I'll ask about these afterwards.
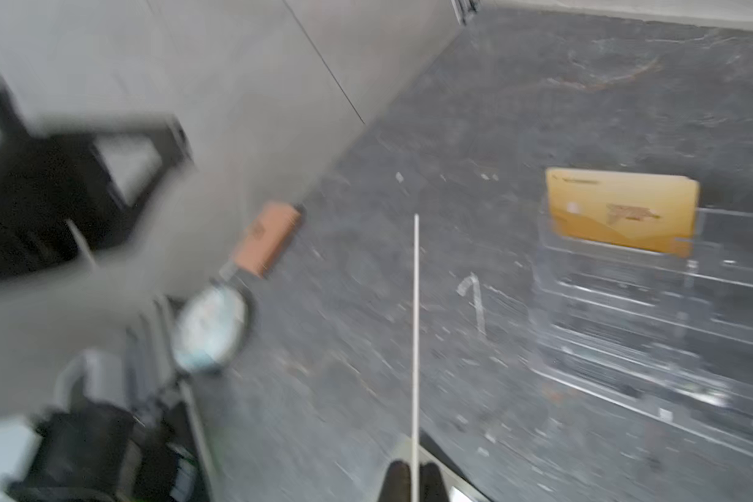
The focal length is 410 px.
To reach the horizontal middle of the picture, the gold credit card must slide left.
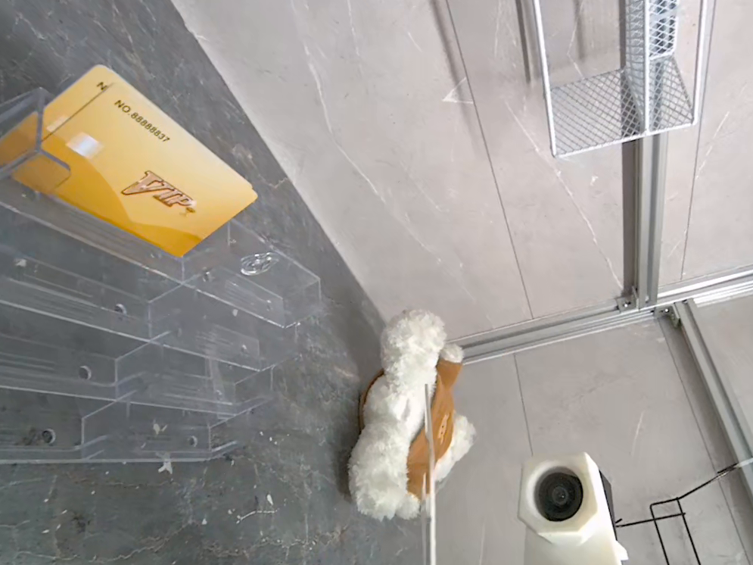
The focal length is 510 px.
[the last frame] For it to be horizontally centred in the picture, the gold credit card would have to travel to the right.
